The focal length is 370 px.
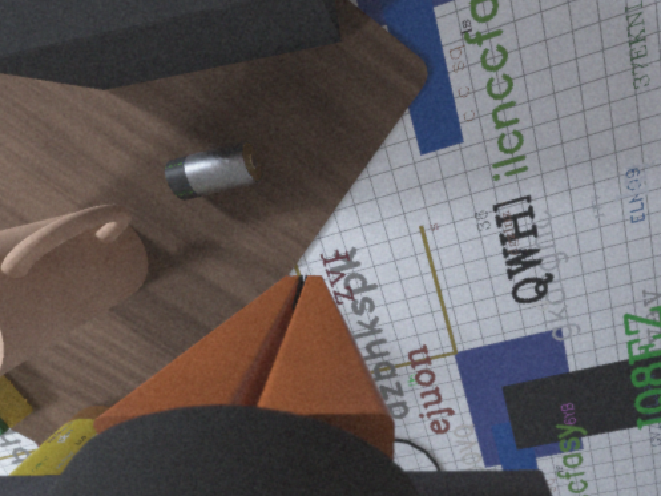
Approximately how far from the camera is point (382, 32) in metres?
0.216

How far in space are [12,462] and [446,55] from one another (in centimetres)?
48.6

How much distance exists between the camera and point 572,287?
24.3 centimetres

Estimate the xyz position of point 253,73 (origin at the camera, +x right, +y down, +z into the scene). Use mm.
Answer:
(-46, -106, 233)

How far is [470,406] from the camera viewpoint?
0.281 meters

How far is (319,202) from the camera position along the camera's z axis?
0.250 meters

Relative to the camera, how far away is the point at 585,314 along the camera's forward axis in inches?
9.72

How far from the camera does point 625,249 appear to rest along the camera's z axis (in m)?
0.231

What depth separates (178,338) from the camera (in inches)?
11.66

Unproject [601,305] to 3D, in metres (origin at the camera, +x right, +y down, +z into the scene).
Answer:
(0.189, 0.040, 0.243)

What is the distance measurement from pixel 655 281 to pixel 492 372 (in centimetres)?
12.6

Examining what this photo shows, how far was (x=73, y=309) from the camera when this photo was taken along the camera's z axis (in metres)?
0.219

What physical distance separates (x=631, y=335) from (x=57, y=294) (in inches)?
14.07

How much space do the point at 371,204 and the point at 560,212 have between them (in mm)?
123
